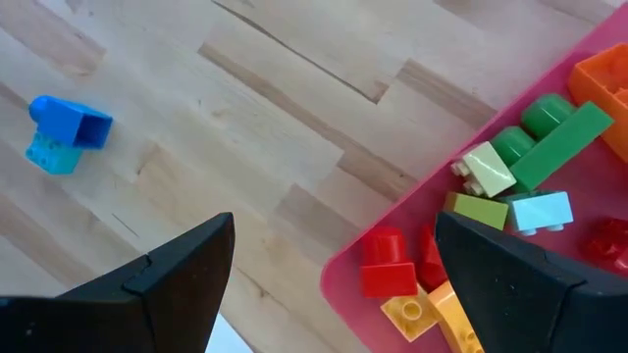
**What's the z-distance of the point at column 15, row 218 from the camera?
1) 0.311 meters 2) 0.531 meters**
1

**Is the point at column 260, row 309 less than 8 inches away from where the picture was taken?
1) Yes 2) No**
2

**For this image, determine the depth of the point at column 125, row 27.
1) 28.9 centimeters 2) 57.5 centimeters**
1

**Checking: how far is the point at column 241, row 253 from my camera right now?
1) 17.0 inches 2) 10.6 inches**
2

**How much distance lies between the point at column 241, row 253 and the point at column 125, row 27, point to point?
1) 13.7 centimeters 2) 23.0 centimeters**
2

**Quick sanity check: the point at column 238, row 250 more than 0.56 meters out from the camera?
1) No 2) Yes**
1

